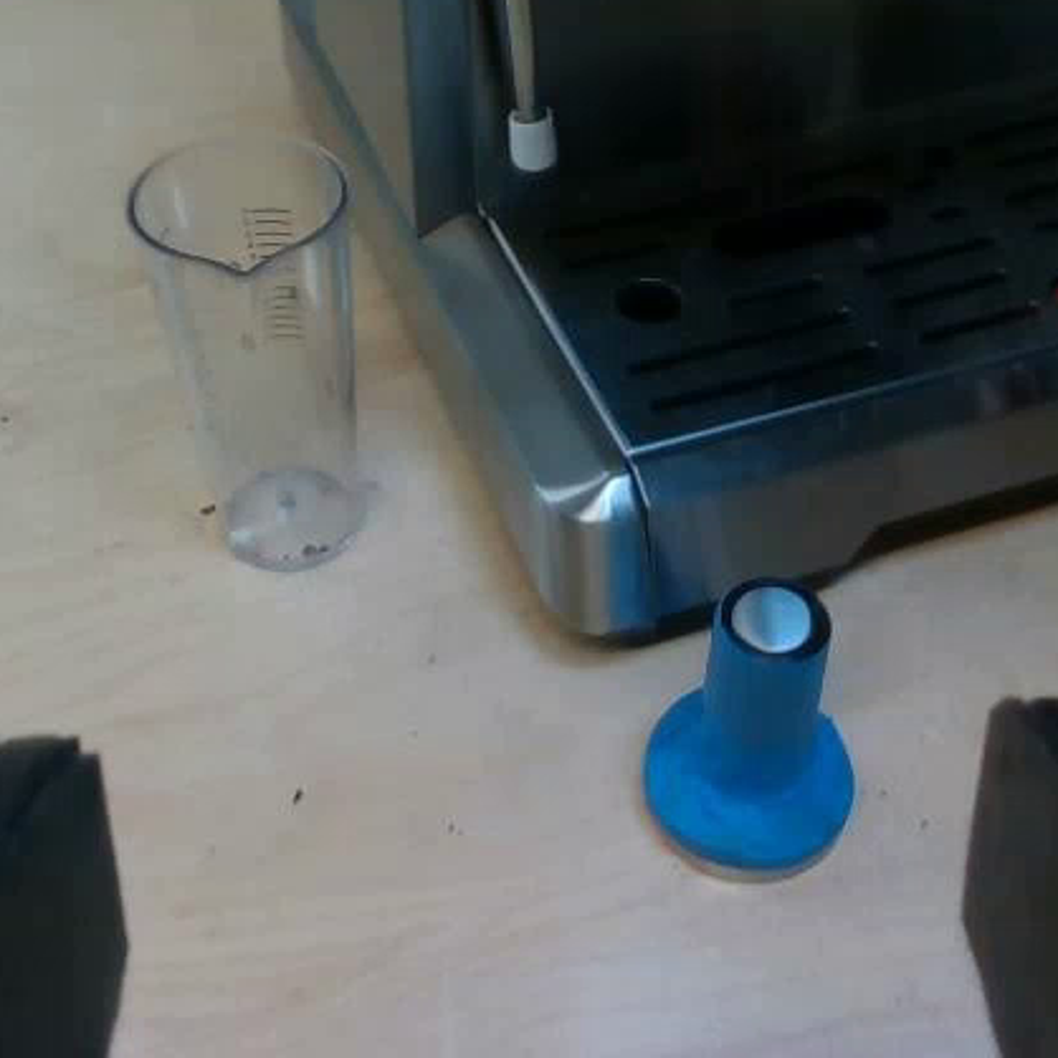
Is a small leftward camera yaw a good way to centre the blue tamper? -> no
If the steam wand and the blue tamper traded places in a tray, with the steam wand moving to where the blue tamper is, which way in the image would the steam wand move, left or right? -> right
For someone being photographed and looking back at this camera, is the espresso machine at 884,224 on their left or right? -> left
